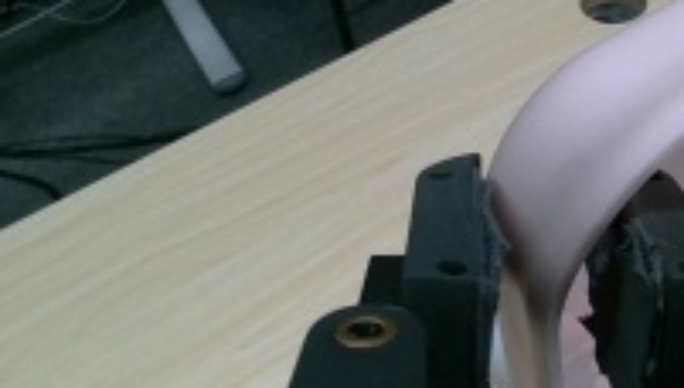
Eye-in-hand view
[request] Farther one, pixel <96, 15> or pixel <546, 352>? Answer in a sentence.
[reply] Between pixel <96, 15> and pixel <546, 352>, the greater distance from the camera belongs to pixel <96, 15>.
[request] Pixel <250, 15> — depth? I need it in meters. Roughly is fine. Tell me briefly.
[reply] The camera depth at pixel <250, 15> is 1.72 m.
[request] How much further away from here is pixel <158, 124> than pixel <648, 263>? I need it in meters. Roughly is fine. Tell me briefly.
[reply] Relative to pixel <648, 263>, pixel <158, 124> is further back by 1.48 m.
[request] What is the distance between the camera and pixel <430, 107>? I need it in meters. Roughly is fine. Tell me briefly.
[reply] The image puts pixel <430, 107> at a depth of 0.50 m.
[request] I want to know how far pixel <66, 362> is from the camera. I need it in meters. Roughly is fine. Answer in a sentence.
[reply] The estimated depth of pixel <66, 362> from the camera is 0.44 m.
